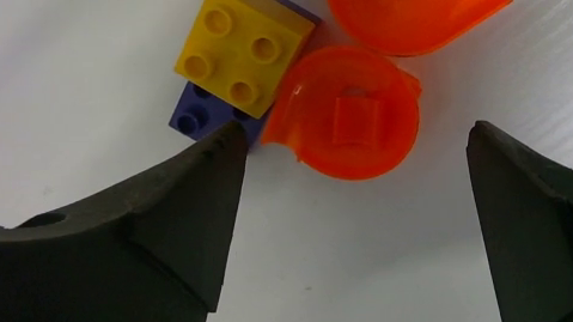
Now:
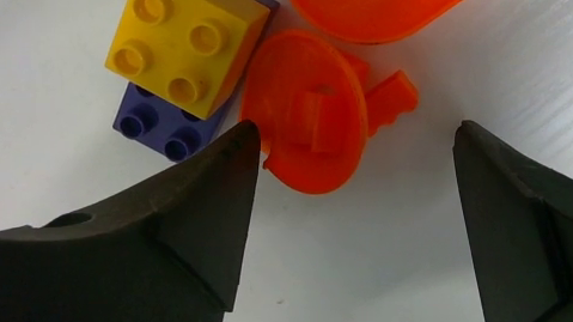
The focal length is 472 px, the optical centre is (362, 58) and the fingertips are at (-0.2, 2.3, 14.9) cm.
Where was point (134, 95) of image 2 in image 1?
[191, 95]
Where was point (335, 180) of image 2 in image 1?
[368, 170]
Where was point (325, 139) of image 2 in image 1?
[360, 135]
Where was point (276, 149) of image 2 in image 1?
[314, 145]
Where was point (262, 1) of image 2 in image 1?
[309, 17]
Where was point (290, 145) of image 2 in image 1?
[328, 140]
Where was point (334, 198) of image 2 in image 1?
[362, 187]
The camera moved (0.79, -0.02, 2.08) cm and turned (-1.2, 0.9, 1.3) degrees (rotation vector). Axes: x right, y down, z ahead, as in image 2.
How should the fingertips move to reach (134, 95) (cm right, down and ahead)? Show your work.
Match in image 1: (191, 95)
Lens distortion: small
Without the rotation = (191, 95) rotated by (1.2, -0.9, -1.3) degrees = (184, 89)
Disparity in x = 184 - 134 = 50 px
Pixels from centre = 184 - 362 = -178 px
Depth = (focal length × move right - pixels from centre × move ahead) / disparity = (472 × 0.79 - (-178) × 2.08) / 50 = (372.88 - (-370.24)) / 50 = 743.12 / 50 = 14.9 cm
Right of the camera = (x - centre x) × depth / focal length = (134 - 362) × 14.9 / 472 = -7.2 cm
Down from the camera = (y - centre y) × depth / focal length = (95 - 58) × 14.9 / 472 = 1.2 cm
From the fingertips = (right, down, depth) - fingertips = (-7.2, 1.2, 14.9) - (-0.2, 2.3, 14.9) = (-7.0, -1.1, 0.0) cm
Would the fingertips close on that exact spot? no
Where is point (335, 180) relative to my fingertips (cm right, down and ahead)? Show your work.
Match in image 1: (368, 170)
Lens distortion: small
Without the rotation = (368, 170) rotated by (1.2, -0.9, -1.3) degrees = (363, 160)
Disparity in x = 363 - 335 = 28 px
Pixels from centre = 363 - 362 = 1 px
Depth = (focal length × move right - pixels from centre × move ahead) / disparity = (472 × 0.79 - 1 × 2.08) / 28 = (372.88 - 2.08) / 28 = 370.8 / 28 = 13.2 cm
Right of the camera = (x - centre x) × depth / focal length = (335 - 362) × 13.2 / 472 = -0.8 cm
Down from the camera = (y - centre y) × depth / focal length = (180 - 58) × 13.2 / 472 = 3.4 cm
From the fingertips = (right, down, depth) - fingertips = (-0.8, 3.4, 13.2) - (-0.2, 2.3, 14.9) = (-0.6, 1.1, -1.7) cm
Would the fingertips close on that exact spot? yes
